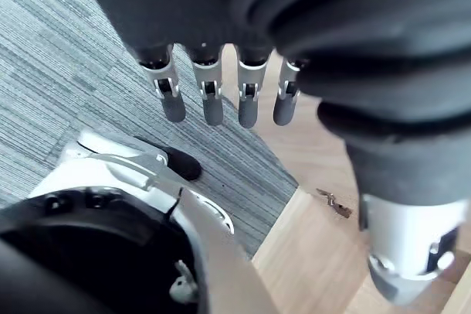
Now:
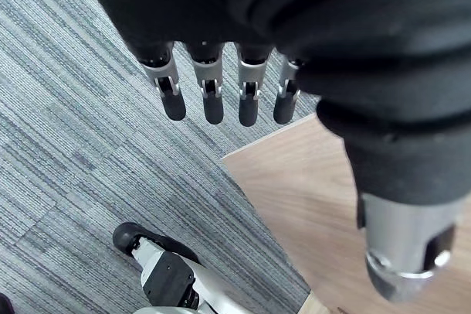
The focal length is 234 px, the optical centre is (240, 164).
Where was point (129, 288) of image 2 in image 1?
hidden
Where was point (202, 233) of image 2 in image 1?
[200, 144]
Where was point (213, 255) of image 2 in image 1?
[212, 161]
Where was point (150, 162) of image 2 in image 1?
[143, 81]
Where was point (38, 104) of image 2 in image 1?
[30, 31]
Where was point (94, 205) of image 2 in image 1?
[102, 123]
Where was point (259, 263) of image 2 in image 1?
[252, 166]
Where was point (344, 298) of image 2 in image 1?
[318, 176]
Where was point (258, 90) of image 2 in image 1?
on the gripper
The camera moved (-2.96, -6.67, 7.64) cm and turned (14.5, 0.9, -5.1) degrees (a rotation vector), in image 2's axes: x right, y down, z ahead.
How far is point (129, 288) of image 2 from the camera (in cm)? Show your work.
Match in image 1: hidden, so can't triangulate
Depth ≈ 48.4 cm
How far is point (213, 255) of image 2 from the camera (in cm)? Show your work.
Match in image 1: (212, 161)
Lens distortion: small
With the camera's turn undone = (212, 161) rotated by (-14.5, -0.9, 5.1) degrees = (205, 219)
Disparity in y = 219 - 255 = -36 px
Pixels from centre = 219 - 164 = 55 px
Depth = (focal length * move down - pixels from centre * move ahead) / disparity = (234 * (-6.67) - 55 * 7.64) / (-36) = (-1560.78 - 420.2) / (-36) = -1980.98 / (-36) = 55.0 cm
